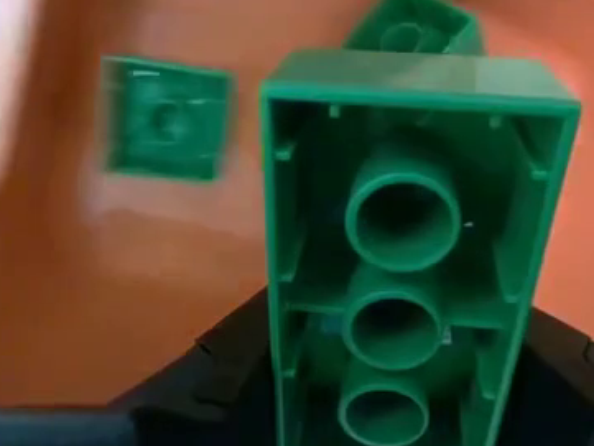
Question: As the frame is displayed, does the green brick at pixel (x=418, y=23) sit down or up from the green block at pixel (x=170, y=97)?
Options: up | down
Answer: up

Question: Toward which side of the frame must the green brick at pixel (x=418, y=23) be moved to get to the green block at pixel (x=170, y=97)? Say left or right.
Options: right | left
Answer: left

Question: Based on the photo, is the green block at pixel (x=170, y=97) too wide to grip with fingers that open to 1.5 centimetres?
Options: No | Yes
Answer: Yes

